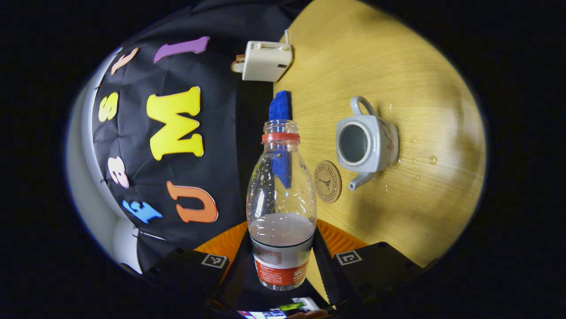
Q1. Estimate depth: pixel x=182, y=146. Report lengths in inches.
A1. About 19.7 in.

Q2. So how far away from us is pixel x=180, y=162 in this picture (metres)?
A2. About 0.518 m.

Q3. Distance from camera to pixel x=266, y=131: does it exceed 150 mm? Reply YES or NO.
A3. NO.

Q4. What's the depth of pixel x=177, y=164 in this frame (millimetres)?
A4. About 517 mm.

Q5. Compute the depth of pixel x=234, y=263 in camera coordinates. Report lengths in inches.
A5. About 2.5 in.

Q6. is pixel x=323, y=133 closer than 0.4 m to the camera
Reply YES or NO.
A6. YES.

